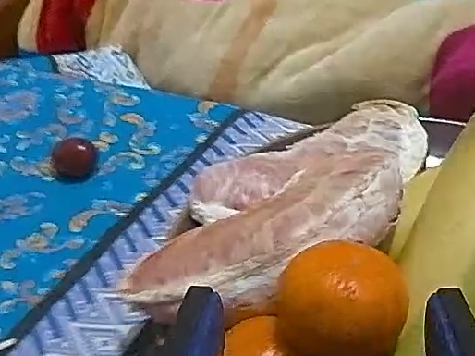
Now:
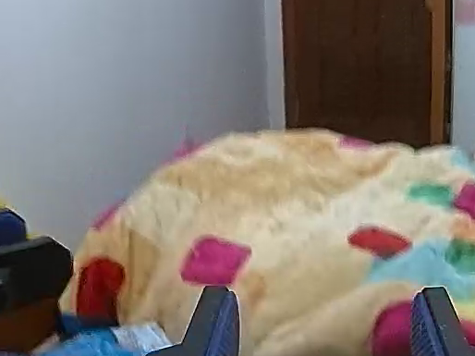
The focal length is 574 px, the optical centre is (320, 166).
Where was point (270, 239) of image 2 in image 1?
out of view
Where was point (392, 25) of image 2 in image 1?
out of view
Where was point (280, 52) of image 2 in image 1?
out of view
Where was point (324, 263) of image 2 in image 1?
out of view
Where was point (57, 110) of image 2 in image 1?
out of view
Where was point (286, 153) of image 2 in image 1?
out of view
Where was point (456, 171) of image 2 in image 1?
out of view
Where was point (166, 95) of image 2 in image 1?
out of view
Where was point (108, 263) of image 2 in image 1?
out of view
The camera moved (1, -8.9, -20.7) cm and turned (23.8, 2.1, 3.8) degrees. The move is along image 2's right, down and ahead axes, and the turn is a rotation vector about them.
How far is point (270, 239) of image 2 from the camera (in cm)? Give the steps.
Same point in image 1: out of view, so can't triangulate
Depth ≈ 81.5 cm
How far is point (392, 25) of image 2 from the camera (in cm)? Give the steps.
Same point in image 1: out of view, so can't triangulate
Depth ≈ 278.7 cm
